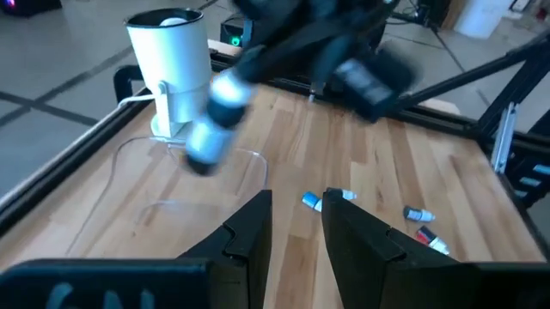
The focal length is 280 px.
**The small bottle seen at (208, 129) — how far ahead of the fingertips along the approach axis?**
In the pointing direction, the distance still to close between the jaws and the small bottle seen at (208, 129) is 11.4 centimetres.

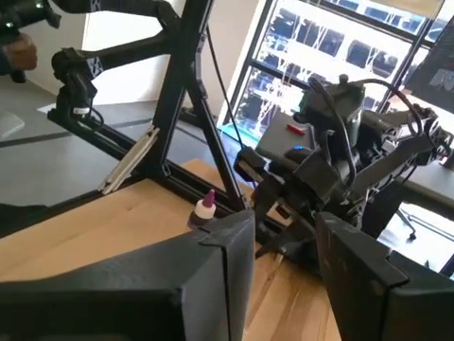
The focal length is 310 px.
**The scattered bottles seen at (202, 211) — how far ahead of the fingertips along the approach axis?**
In the pointing direction, the distance still to close between the jaws and the scattered bottles seen at (202, 211) is 28.6 centimetres.

